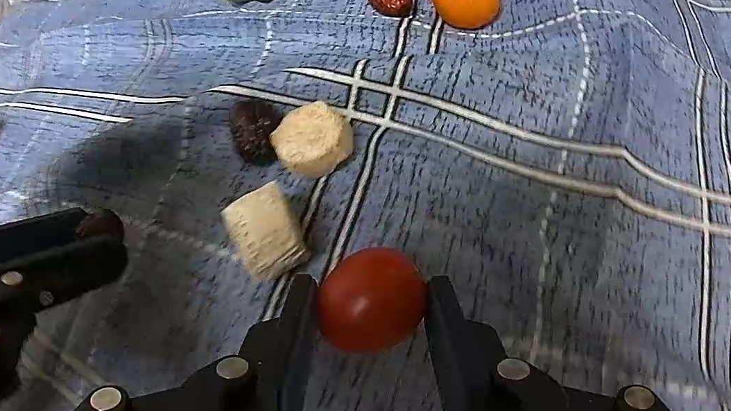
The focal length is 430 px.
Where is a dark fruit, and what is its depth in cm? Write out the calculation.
Pixel: (255, 118)
Edges: (255, 99), (255, 163)
Apparent size = 163 - 99 = 64 px
Real size ≈ 2.6 cm
Depth = focal length · real size / apparent size = 430 · 2.6 / 64 = 17.5 cm
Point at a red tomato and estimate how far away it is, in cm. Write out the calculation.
Pixel: (371, 299)
Edges: (317, 299), (426, 299)
Apparent size = 426 - 317 = 109 px
Real size ≈ 2.9 cm
Depth = focal length · real size / apparent size = 430 · 2.9 / 109 = 11.4 cm
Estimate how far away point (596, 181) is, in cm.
13.7
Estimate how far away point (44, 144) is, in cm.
21.6
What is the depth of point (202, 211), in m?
0.165
